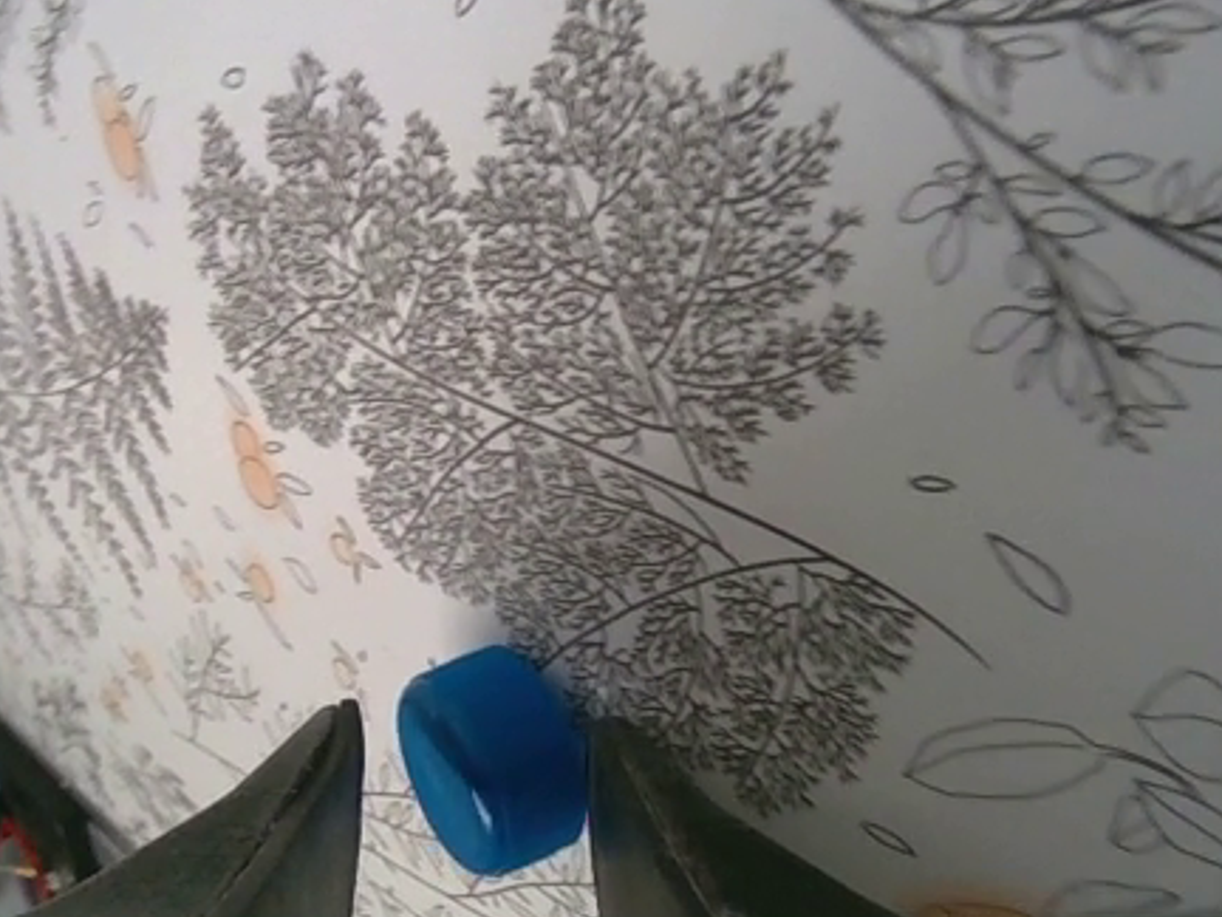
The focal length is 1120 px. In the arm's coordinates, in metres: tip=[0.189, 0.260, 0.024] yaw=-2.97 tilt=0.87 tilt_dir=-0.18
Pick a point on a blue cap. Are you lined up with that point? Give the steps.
Blue cap: at (490, 757)
Where the gripper would land if lowered vertically: (476, 735)
Offset right in the image ≈ 0.004 m
Offset up in the image ≈ 0.000 m
Image right, in the arm's axes = (cos(yaw), sin(yaw)) = (cos(-2.97), sin(-2.97)) = (-0.985, -0.171)
Image up, in the arm's axes = (-sin(yaw), cos(yaw)) = (0.171, -0.985)
Move = offset right · image right + offset up · image up = 0.004 · (-0.985, -0.171) + 0.000 · (0.171, -0.985) = (-0.004, -0.001) m
Target = tip + move = (0.189, 0.260) + (-0.004, -0.001) = (0.185, 0.259) m
Length of the move = √((-0.004)² + (-0.001)²) = 0.004 m
Lined up (within 0.02 m)? 0.004 < 0.02, so yes
